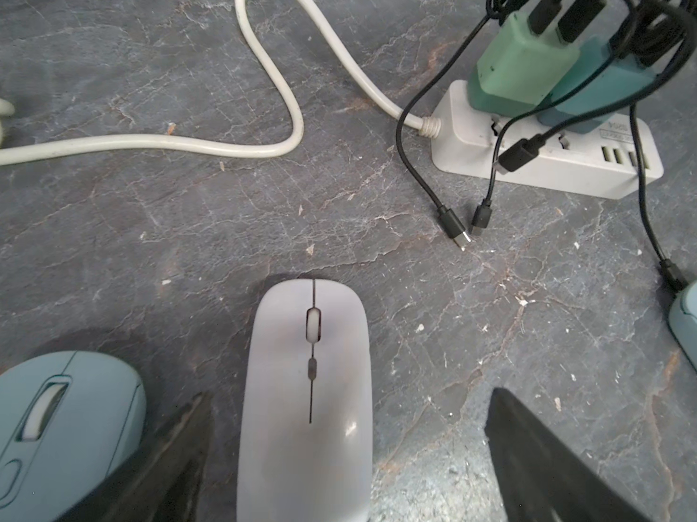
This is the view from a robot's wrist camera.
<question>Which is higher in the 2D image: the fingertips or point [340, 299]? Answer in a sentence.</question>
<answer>In the 2D image, point [340, 299] appears higher than the fingertips.</answer>
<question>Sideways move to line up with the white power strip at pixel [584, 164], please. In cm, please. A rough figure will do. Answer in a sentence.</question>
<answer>In the left-right direction, the white power strip at pixel [584, 164] is displaced from the claw by 15 cm right.</answer>
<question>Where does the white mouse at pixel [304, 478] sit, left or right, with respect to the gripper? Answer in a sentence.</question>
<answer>In the photo, the white mouse at pixel [304, 478] is found to the left of the gripper.</answer>
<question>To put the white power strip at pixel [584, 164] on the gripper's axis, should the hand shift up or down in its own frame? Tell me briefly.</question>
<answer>It's up in the gripper's frame.</answer>
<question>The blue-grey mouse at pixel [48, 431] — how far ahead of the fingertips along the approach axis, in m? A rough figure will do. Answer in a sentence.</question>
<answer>In the pointing direction, the distance still to close between the jaws and the blue-grey mouse at pixel [48, 431] is 0.01 m.</answer>
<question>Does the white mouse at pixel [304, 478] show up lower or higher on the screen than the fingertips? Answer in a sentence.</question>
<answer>The white mouse at pixel [304, 478] is lower in the picture.</answer>
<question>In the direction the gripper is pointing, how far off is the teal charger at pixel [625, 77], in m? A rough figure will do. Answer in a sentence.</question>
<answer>The remaining forward travel before the fingers are even with the teal charger at pixel [625, 77] is 0.13 m.</answer>
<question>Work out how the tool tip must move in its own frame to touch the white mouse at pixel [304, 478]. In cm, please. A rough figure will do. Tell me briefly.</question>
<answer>Move 2 cm left, 5 cm down and 1 cm forward.</answer>
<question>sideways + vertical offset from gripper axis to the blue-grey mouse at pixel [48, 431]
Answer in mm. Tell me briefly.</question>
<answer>Move 107 mm left and 21 mm down.</answer>
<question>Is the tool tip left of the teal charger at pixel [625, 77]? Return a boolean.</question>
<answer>True</answer>
